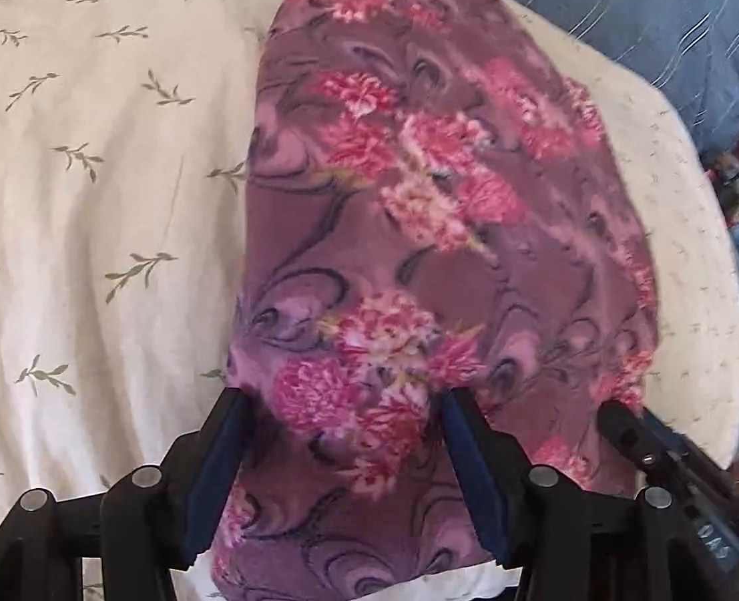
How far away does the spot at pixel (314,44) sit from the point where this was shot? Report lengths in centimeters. ~13.1 cm
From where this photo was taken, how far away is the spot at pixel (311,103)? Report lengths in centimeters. ~12.2 cm
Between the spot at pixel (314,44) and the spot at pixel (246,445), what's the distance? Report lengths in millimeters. ~138 mm
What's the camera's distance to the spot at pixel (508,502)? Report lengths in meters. ~0.071 m
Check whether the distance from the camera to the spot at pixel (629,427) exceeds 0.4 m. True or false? false
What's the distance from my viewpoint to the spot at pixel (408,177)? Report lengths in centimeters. ~12.6 cm
